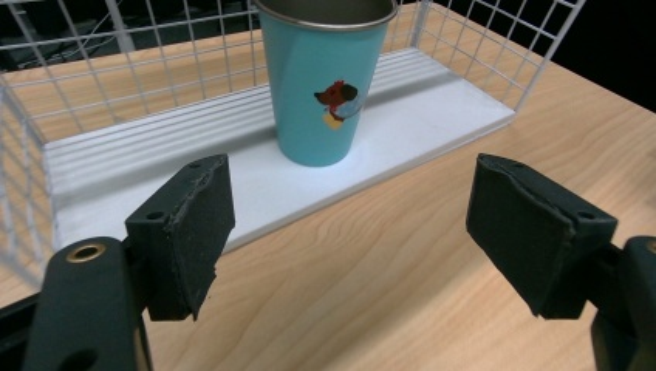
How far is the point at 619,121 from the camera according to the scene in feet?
1.25

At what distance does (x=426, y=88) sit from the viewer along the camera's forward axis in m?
0.38

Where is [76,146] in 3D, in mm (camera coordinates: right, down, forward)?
(-207, -33, 274)

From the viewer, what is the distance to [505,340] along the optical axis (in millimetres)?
201

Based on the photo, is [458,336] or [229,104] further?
[229,104]

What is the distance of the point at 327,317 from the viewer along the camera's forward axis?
0.658 feet

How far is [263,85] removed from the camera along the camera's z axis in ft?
1.17

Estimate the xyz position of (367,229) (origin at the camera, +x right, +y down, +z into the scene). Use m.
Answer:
(0.029, 0.032, 0.246)

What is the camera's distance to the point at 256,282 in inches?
8.34

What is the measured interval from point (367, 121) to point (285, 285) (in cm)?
18.3

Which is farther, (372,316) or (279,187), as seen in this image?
(279,187)

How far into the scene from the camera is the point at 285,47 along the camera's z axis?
0.20 meters

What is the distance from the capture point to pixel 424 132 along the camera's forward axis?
1.067 feet

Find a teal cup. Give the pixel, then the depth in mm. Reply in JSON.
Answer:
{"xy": [325, 76], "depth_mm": 205}

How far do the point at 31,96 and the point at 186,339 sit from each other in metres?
0.29

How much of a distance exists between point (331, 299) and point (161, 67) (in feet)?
1.04

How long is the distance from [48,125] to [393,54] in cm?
37.6

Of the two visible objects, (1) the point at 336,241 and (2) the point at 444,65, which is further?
(2) the point at 444,65
